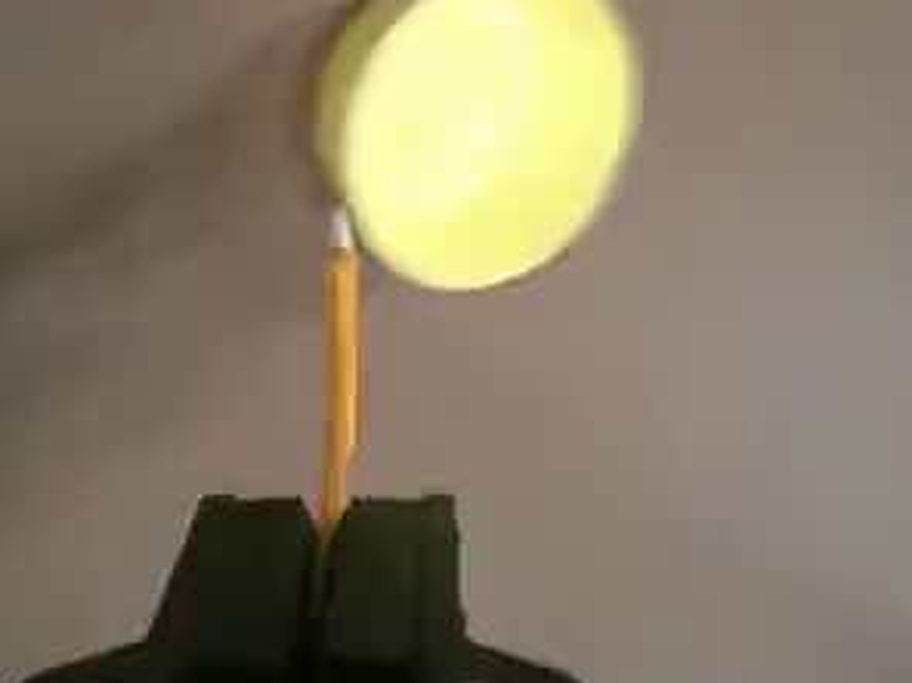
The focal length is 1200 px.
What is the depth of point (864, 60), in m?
0.57
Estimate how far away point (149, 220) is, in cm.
40.7
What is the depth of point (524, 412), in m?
0.53
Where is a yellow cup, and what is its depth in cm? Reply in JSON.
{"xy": [474, 128], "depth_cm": 45.9}
